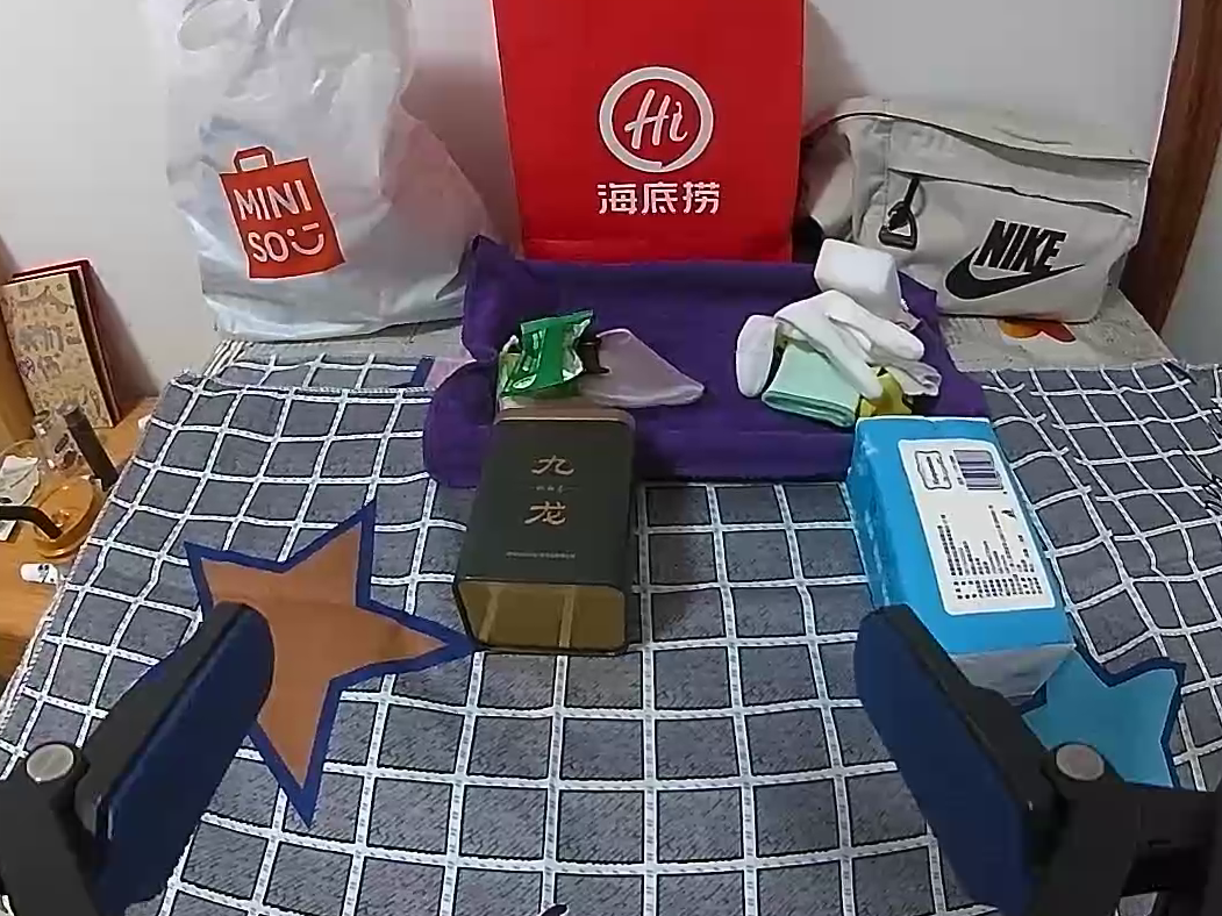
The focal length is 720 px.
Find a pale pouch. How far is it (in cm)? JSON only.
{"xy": [638, 383], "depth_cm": 46.9}
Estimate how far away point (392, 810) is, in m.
0.28
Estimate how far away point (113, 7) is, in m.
0.53
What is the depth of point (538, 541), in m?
0.33
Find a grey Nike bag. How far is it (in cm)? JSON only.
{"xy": [984, 215], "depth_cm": 50.0}
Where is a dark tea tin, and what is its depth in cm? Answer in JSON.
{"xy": [547, 532], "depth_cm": 32.8}
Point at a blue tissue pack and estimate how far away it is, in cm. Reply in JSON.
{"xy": [955, 532], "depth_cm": 31.3}
